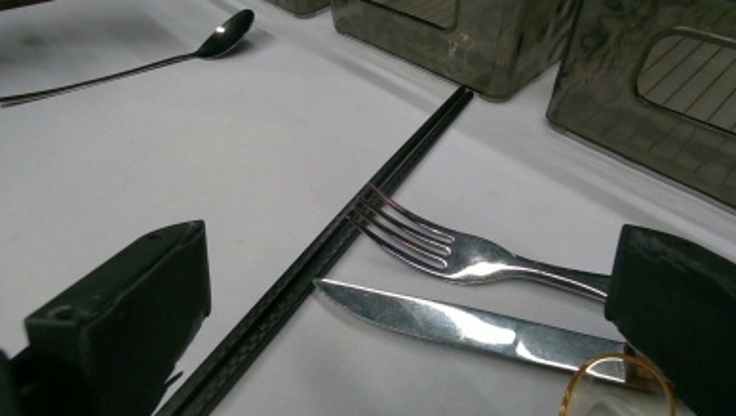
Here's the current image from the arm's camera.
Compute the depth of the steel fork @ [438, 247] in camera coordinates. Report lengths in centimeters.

Maybe 16.8 cm.

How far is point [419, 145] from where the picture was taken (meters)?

I'd estimate 0.210 m.

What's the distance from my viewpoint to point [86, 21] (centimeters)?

Roughly 36.2 cm.

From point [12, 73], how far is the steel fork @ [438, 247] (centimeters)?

Somewhere around 35.2 cm.

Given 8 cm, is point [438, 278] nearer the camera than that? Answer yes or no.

no

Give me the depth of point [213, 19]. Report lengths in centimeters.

33.9 cm or so.

